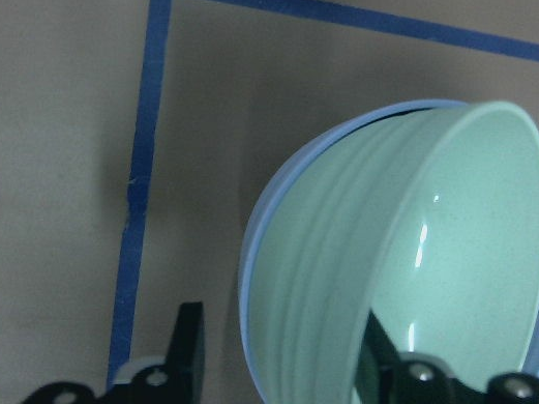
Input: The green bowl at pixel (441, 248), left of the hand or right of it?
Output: Right
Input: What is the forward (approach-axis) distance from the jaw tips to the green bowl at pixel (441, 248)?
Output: 8.7 centimeters
